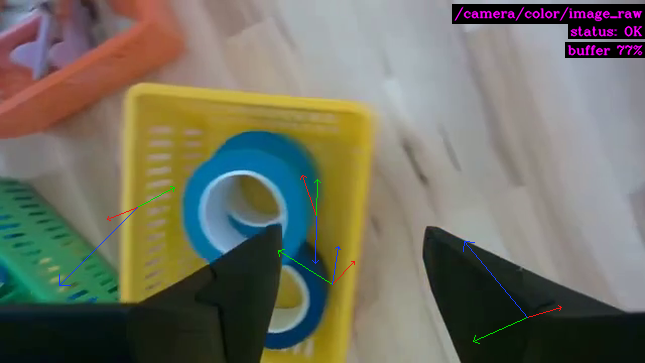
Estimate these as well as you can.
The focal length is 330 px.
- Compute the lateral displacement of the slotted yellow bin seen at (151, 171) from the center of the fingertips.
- 9.6 cm to the left
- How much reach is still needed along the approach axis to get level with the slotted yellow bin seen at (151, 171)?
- approximately 5.8 cm
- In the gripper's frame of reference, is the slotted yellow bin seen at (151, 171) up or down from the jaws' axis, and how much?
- 0.4 cm up
